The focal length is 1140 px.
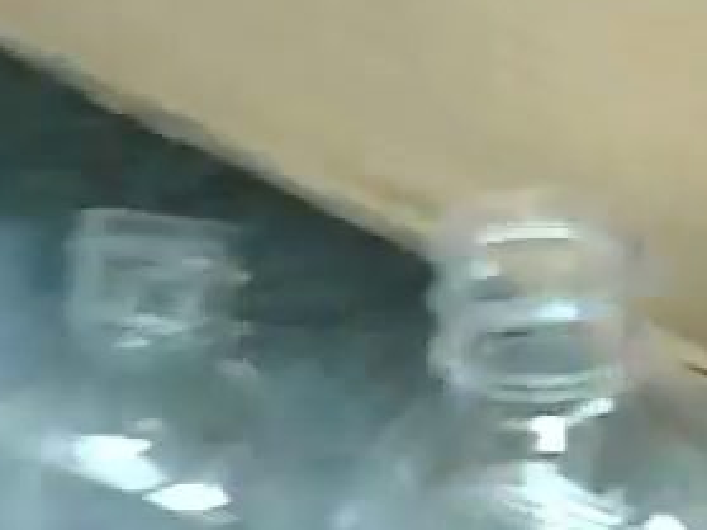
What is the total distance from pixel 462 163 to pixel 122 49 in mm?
44

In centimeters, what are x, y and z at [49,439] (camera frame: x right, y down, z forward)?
(-3.9, 2.3, 15.3)

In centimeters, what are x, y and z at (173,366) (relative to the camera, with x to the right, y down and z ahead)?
(-2.3, 1.3, 15.1)

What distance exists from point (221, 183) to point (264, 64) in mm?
16

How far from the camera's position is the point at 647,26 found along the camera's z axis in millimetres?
143

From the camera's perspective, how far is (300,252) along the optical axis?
0.149 m

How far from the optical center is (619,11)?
143 millimetres

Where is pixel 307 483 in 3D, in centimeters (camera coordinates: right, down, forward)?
(-0.6, 2.8, 15.0)

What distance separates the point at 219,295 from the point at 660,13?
0.066 m

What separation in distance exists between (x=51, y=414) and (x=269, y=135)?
0.149 feet

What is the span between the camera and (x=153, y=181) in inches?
5.94

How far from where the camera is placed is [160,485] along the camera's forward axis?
5.97 inches

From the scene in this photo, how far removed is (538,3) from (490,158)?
0.065ft

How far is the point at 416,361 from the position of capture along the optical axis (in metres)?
0.148

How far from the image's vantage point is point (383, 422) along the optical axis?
149mm

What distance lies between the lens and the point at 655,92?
0.143 meters

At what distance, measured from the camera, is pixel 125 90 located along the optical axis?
11.9cm
